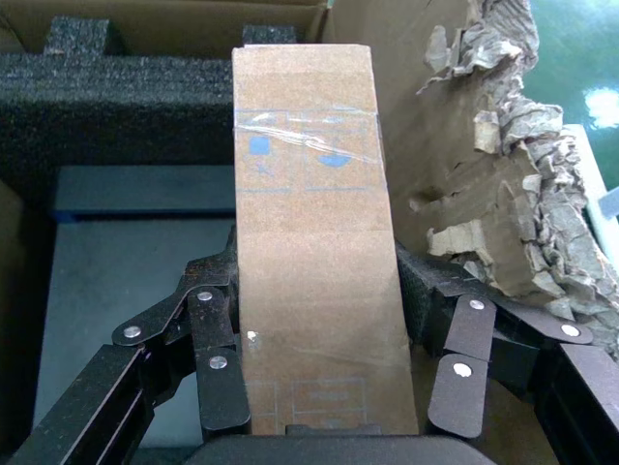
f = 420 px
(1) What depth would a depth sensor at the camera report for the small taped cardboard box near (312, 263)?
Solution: 0.132 m
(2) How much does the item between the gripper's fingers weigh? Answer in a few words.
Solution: Can't tell from the photo.
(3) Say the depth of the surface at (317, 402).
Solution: 0.120 m
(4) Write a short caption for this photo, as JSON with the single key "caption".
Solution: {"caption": "A black gripper holds a brown cardboard box above a larger open carton with a torn edge."}
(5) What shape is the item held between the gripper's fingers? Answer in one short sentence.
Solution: It is a long rectangular block shape.
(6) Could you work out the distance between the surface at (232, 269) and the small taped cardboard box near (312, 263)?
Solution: 0.025 m
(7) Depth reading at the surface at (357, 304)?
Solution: 0.129 m
